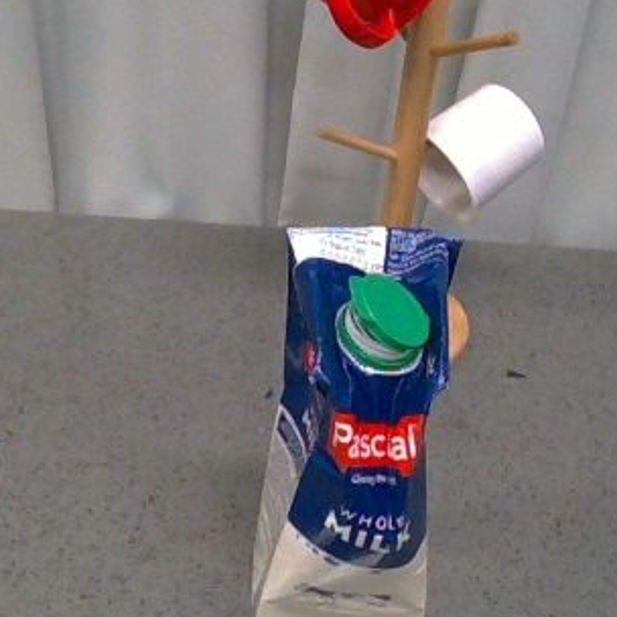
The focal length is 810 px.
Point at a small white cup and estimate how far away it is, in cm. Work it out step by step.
Location: (486, 141)
Opposite edges: (424, 194), (523, 104)
Apparent span = √((523 − 424)² + (194 − 104)²) = 134 px
Actual span ≈ 8.9 cm
Depth = focal length × actual span / apparent span = 810 × 8.9 / 134 = 53.8 cm
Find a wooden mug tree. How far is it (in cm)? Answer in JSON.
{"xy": [427, 31], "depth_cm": 46.8}
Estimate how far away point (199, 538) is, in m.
0.429
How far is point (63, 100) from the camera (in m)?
0.678
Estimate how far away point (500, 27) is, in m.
0.603
